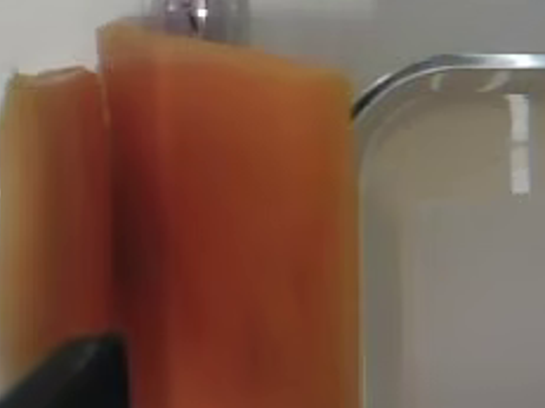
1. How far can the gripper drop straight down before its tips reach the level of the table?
The drop is 14.2cm.
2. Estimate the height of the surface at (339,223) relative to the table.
It's 8.3cm up.
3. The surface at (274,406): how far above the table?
It's 7.0cm up.
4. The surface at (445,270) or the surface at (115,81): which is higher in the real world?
The surface at (115,81) is higher.
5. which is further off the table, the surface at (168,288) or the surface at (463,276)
It's the surface at (168,288).
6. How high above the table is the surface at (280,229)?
It's 7.4cm up.
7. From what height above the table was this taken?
It's 25.9cm up.
